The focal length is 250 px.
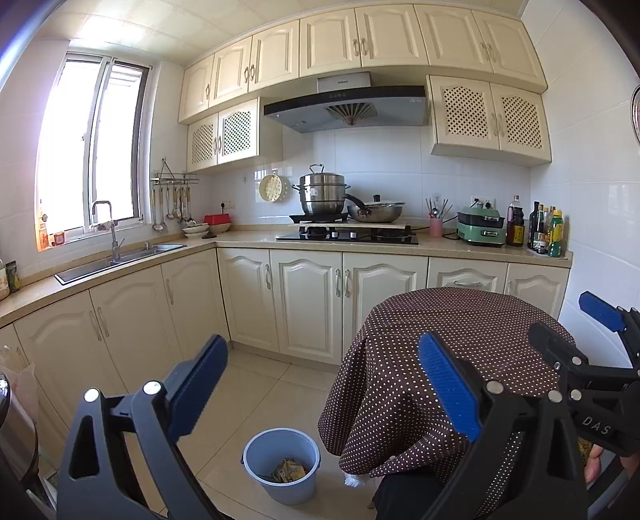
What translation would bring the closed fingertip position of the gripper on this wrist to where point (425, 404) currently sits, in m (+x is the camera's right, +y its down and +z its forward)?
(0.164, 0.182, 0.191)

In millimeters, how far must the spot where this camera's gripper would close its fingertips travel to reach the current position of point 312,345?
1282

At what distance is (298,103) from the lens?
1080 mm

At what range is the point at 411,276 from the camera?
1051 millimetres

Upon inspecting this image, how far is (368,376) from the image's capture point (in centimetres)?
44.7

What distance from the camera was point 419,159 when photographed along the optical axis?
53.52 inches

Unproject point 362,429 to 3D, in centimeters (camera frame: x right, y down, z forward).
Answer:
(8.4, 33.8, 42.7)

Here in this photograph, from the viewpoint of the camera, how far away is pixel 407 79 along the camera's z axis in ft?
3.39

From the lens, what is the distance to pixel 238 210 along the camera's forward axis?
6.384 feet

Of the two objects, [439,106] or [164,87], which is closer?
[439,106]

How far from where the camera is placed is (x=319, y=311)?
1.27 metres

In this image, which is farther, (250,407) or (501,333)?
(250,407)

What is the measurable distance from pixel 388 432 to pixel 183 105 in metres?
2.26

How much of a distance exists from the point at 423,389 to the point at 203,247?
4.370ft

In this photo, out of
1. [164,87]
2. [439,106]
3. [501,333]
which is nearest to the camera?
[501,333]

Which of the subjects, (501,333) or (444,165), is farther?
(444,165)

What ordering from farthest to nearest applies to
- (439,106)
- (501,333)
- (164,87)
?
(164,87), (439,106), (501,333)

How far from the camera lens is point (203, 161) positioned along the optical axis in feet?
5.25

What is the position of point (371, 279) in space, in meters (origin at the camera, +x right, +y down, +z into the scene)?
(0.230, 0.057, 1.121)

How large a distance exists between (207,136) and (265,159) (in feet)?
1.72

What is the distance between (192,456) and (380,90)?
73.86 inches

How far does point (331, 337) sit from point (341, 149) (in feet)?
3.94

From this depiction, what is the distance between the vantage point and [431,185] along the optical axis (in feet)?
4.51

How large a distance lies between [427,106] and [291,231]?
3.818ft

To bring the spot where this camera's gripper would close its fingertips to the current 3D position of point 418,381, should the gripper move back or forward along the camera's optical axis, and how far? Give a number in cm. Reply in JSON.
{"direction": "forward", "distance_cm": 22.0}

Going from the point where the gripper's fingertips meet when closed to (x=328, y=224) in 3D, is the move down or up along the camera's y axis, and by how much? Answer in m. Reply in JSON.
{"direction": "up", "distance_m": 0.254}

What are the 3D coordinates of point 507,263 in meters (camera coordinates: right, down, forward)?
(0.822, -0.015, 0.869)
